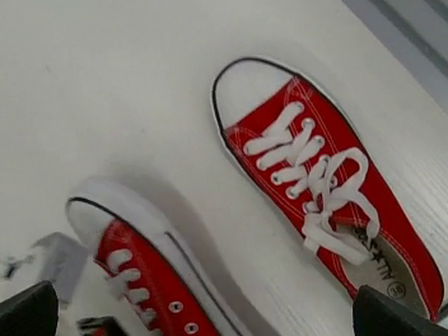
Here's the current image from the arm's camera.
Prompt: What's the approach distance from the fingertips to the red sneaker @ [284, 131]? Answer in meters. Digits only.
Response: 0.212

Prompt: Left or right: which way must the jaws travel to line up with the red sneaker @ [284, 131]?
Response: right

